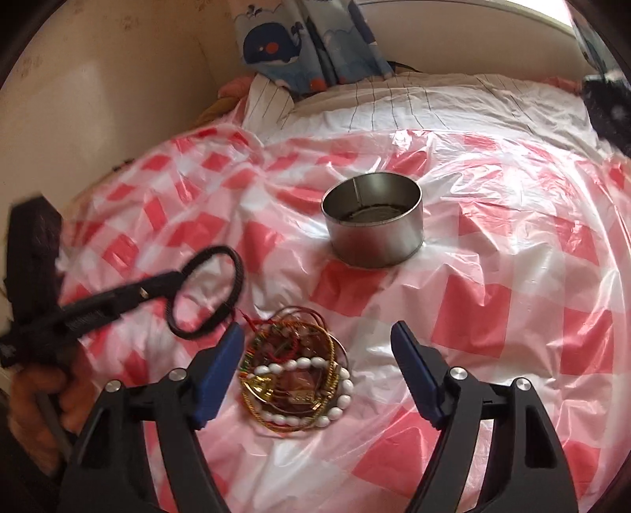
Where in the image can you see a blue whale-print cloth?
(312, 43)

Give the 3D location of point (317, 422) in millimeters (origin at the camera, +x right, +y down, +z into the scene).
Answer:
(0, 102, 134)

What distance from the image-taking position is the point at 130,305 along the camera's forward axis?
126mm

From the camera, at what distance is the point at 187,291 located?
0.829ft

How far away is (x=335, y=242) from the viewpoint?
22.6 centimetres

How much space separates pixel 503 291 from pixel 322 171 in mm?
277

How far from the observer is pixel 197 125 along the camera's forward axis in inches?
27.65

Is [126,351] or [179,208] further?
[179,208]

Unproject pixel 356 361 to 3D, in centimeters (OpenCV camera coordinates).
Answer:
(2.7, 6.7, 15.9)

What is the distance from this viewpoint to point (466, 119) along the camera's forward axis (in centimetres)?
40.8

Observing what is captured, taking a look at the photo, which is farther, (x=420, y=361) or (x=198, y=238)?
(x=198, y=238)

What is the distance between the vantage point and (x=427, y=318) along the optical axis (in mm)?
159

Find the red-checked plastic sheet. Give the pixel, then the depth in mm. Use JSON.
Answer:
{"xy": [493, 316], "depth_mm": 135}

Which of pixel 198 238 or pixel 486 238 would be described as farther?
pixel 198 238

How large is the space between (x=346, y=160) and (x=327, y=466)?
37.1 centimetres

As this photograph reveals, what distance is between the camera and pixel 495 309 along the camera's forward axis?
137 millimetres

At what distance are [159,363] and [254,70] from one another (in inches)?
37.77

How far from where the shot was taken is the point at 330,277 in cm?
21.1

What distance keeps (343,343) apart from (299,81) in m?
0.925
